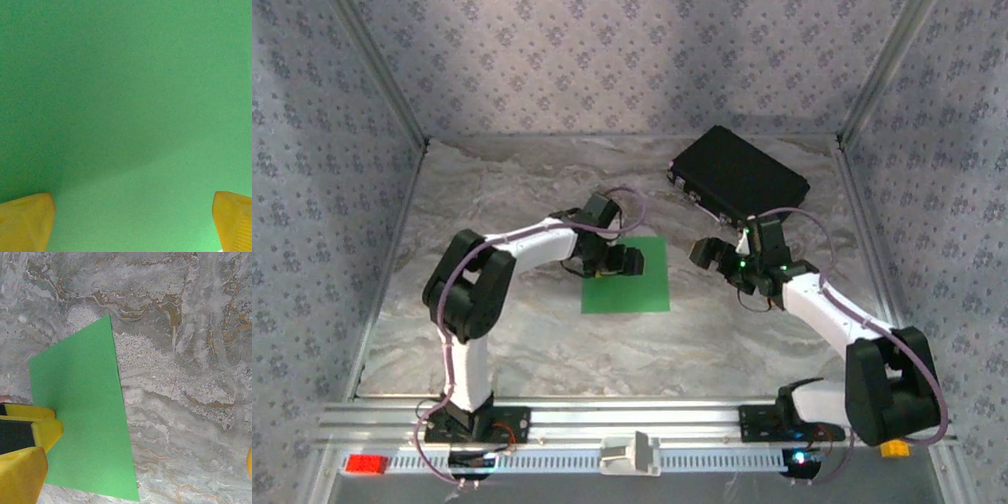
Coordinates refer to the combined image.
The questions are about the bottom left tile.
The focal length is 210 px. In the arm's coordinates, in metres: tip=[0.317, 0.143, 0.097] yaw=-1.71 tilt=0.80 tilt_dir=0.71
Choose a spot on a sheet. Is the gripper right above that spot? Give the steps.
Sheet: pixel (82, 425)
Spot straight below the gripper: (211, 427)
Offset right in the picture ≈ -0.162 m
Offset up in the picture ≈ -0.014 m
Picture right, in the arm's axes = (cos(yaw), sin(yaw)) = (cos(-1.71), sin(-1.71)) = (-0.139, -0.990)
Picture up, in the arm's axes = (-sin(yaw), cos(yaw)) = (0.990, -0.139)
Move = offset right × picture right + offset up × picture up = -0.162 × (-0.139, -0.990) + (-0.014) × (0.990, -0.139) = (0.009, 0.162) m
Goal = tip + move = (0.317, 0.143) + (0.009, 0.162) = (0.326, 0.305) m
Length of the move = √(0.009² + 0.162²) = 0.162 m
Lined up (within 0.02 m)? 0.162 ≥ 0.02, so no
